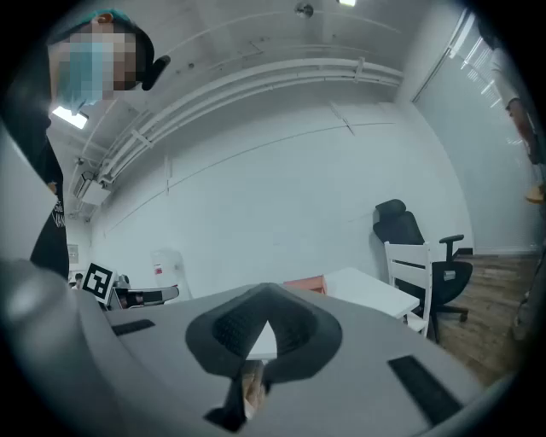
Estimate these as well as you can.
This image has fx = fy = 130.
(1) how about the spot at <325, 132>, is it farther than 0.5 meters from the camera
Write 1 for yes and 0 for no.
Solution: 1
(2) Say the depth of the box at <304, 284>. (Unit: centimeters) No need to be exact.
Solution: 63 centimeters
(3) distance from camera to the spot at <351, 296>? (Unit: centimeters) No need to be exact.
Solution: 46 centimeters
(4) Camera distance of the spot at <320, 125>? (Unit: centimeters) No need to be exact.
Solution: 129 centimeters
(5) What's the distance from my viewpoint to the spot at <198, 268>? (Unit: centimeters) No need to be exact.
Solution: 123 centimeters
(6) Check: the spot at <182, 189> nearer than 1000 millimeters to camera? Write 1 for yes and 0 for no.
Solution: 0
